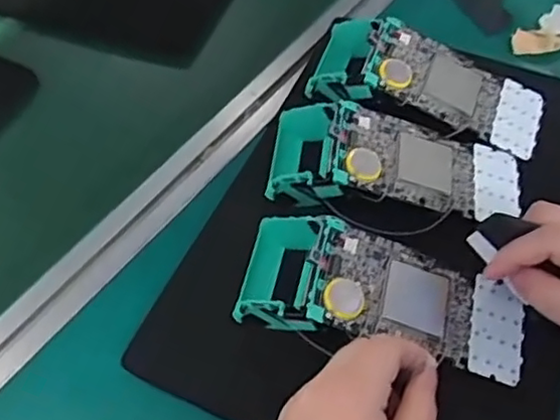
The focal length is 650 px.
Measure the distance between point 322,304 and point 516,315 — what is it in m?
0.13

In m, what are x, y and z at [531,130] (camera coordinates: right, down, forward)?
(0.185, -0.059, 0.483)

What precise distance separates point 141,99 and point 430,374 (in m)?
0.34

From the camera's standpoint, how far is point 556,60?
535 millimetres

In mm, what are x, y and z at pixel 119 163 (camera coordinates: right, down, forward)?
(-141, -41, 565)

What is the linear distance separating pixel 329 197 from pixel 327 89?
0.323 ft

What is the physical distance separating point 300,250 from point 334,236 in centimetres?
5.1

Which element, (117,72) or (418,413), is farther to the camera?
(117,72)

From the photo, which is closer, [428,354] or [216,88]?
[428,354]

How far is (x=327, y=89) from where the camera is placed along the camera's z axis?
49.2 cm

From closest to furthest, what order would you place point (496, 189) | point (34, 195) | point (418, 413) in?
1. point (418, 413)
2. point (496, 189)
3. point (34, 195)

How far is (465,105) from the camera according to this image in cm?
47.8

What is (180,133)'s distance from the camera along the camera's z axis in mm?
566

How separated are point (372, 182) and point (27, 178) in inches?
11.68

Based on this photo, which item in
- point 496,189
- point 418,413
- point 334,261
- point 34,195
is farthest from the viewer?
point 34,195

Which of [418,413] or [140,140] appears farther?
[140,140]

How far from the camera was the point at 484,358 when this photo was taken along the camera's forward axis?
390mm

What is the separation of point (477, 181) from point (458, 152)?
2.5 centimetres

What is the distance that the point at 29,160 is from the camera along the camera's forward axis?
1.775ft

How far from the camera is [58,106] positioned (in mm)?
563

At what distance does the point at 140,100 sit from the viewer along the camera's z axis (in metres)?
0.56

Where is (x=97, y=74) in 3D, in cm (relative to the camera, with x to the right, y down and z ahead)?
(-16.1, -11.9, 56.6)

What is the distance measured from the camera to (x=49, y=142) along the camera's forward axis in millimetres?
548
